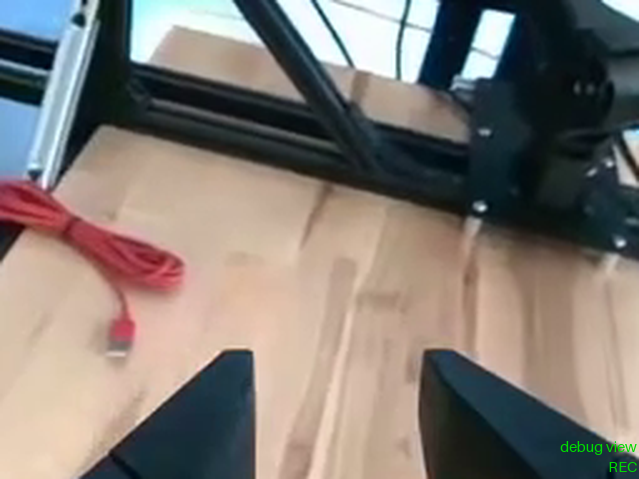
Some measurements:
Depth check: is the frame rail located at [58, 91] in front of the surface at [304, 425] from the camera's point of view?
No

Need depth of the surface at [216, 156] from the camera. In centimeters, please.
64.7

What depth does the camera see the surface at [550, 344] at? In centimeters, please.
55.6

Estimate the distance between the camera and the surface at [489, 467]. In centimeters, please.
8.1

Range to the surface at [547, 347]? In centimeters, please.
55.4

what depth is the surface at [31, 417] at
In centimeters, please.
43.8

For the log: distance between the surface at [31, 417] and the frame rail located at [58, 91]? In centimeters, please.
25.1

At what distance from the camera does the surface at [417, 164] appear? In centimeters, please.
65.1

